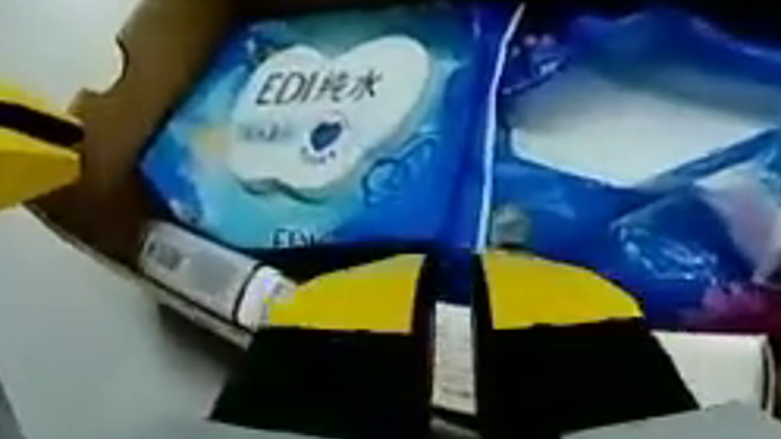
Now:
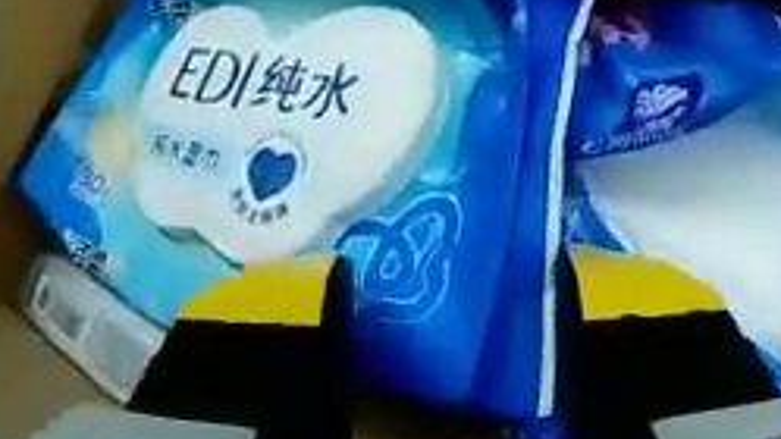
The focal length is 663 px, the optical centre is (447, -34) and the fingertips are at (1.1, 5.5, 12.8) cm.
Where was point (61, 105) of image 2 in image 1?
[171, 117]
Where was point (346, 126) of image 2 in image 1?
[373, 104]
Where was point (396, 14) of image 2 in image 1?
[405, 40]
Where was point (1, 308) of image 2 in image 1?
[116, 261]
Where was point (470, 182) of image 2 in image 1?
[446, 127]
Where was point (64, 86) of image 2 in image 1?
[175, 104]
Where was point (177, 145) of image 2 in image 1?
[261, 131]
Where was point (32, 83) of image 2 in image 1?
[154, 99]
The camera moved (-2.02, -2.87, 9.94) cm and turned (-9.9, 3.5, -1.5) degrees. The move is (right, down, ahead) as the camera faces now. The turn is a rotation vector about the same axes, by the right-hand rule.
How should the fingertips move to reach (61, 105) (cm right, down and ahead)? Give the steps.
In image 1: (171, 117)
Lens distortion: significant, but it mostly cancels in the depth
Corrected for the turn = (171, 117) rotated by (9.9, -3.5, 1.5) degrees = (127, -5)
Shift in y = -5 - 105 = -110 px
Pixels from centre = -5 - (-34) = 29 px
Depth = (focal length × move down - pixels from centre × move ahead) / shift = (663 × (-2.87) - 29 × 9.94) / (-110) = (-1902.81 - 288.26) / (-110) = -2191.07 / (-110) = 19.9 cm
Right of the camera ≈ -13.5 cm
Down from the camera ≈ 4.9 cm
Offset = (right, down, depth) - fingertips = (-13.5, 4.9, 19.9) - (1.1, 5.5, 12.8) = (-14.6, -0.6, 7.1) cm
If I closed now, would that point be between the fingertips? no
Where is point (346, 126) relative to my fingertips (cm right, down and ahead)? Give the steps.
In image 1: (373, 104)
Lens distortion: small
Corrected for the turn = (373, 104) rotated by (9.9, -3.5, 1.5) degrees = (331, -14)
Shift in y = -14 - 126 = -140 px
Pixels from centre = -14 - (-34) = 20 px
Depth = (focal length × move down - pixels from centre × move ahead) / shift = (663 × (-2.87) - 20 × 9.94) / (-140) = (-1902.81 - 198.8) / (-140) = -2101.61 / (-140) = 15.0 cm
Right of the camera ≈ -2.4 cm
Down from the camera ≈ 3.8 cm
Offset = (right, down, depth) - fingertips = (-2.4, 3.8, 15.0) - (1.1, 5.5, 12.8) = (-3.5, -1.7, 2.2) cm
If I closed now, would that point be between the fingertips? no
